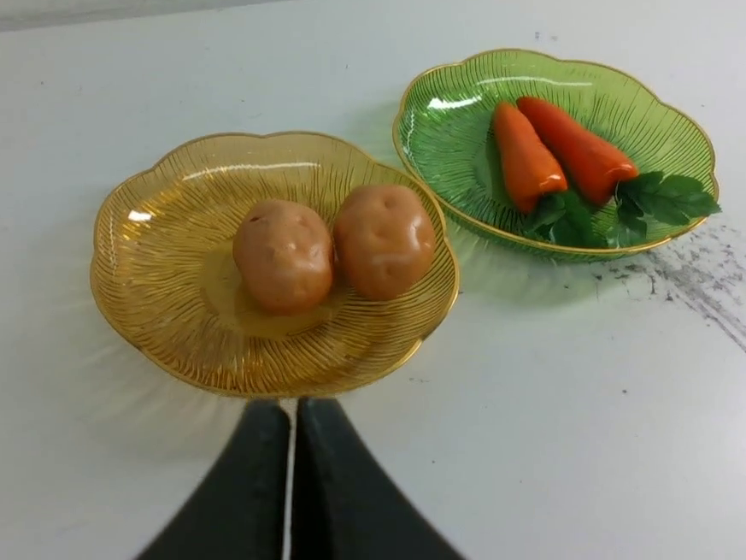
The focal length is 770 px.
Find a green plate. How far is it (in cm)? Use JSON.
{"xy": [452, 141], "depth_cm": 65.3}
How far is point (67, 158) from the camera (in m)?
0.63
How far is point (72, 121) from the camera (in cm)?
66.2
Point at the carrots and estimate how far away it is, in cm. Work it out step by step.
Location: (525, 159)
Edge pixels: (500, 167), (541, 141)
Size in pixels = sqrt((541 - 500)^2 + (167 - 141)^2) = 49 px
Physical size ≈ 3.6 cm
Depth = focal length * physical size / size in pixels = 770 * 3.6 / 49 = 56.6 cm
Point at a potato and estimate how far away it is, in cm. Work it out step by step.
Location: (284, 256)
Edge pixels: (283, 200), (283, 315)
Size in pixels = 315 - 200 = 115 px
Physical size ≈ 7.5 cm
Depth = focal length * physical size / size in pixels = 770 * 7.5 / 115 = 50.2 cm
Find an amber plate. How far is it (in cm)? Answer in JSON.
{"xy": [153, 269], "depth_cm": 53.7}
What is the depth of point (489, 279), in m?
0.56
